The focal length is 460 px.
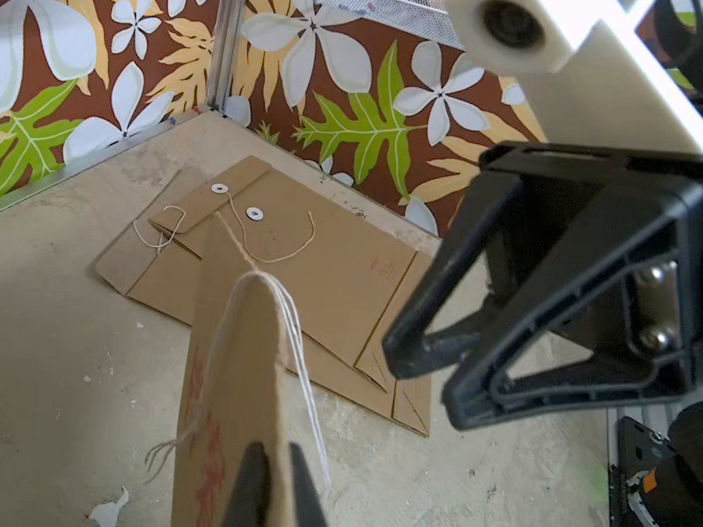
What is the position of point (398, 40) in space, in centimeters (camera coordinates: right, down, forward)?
(6.8, -31.8, 69.3)

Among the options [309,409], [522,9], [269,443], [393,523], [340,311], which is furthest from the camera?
[340,311]

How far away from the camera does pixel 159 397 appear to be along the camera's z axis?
0.419m

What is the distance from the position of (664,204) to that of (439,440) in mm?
407

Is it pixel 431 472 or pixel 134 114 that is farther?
pixel 134 114

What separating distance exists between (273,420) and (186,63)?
78.1 cm

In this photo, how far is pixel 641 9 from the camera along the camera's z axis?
0.446 ft

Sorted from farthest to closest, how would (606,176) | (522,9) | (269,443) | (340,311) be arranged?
1. (340,311)
2. (606,176)
3. (522,9)
4. (269,443)

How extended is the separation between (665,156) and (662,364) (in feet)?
0.195

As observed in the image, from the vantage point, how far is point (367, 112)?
2.532 ft

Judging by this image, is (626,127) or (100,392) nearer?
(626,127)

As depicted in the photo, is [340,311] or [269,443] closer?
[269,443]

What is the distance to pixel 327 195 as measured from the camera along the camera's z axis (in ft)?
2.416

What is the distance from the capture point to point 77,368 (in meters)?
0.404

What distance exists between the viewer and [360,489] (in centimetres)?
44.0

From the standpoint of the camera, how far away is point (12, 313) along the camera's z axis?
0.413 m

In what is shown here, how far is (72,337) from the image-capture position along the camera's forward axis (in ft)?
1.378

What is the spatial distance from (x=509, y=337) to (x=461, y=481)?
38.9cm

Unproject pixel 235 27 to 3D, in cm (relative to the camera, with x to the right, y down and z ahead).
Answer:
(-20.9, -39.8, 77.2)

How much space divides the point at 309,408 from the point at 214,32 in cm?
63.1

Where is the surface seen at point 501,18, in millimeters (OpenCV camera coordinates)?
(43, -68, 138)

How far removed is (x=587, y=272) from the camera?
14.0cm

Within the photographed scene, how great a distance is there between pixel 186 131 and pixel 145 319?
0.374 meters
